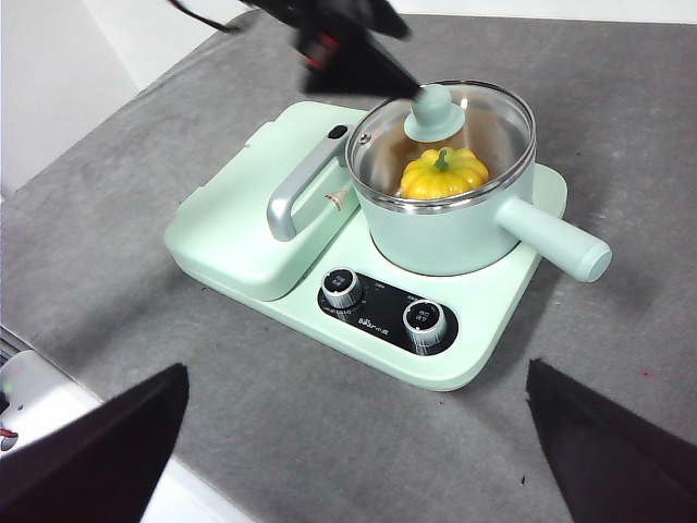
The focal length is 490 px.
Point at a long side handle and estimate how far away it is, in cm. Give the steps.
Position in the image: (332, 144)
Opposite edges: (271, 232), (346, 126)
Size in pixels = √((346 − 271)² + (232 − 126)²) = 130 px
Actual size ≈ 13.0 cm
Distance = focal length × actual size ÷ size in pixels = 490 × 13.0 ÷ 130 = 49.0 cm
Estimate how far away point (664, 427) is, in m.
0.363
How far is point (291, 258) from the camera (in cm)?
45.1
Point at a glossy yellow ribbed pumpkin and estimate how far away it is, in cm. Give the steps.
Position in the image: (449, 171)
Opposite edges: (402, 178), (485, 166)
Size in pixels = √((485 − 402)² + (178 − 166)²) = 84 px
Actual size ≈ 7.4 cm
Distance = focal length × actual size ÷ size in pixels = 490 × 7.4 ÷ 84 = 43.2 cm
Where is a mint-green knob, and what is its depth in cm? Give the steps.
Position in the image: (437, 119)
Opposite edges: (426, 141), (448, 89)
Size in pixels = √((448 − 426)² + (141 − 89)²) = 56 px
Actual size ≈ 4.2 cm
Distance = focal length × actual size ÷ size in pixels = 490 × 4.2 ÷ 56 = 36.8 cm
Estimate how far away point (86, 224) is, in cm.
70.4
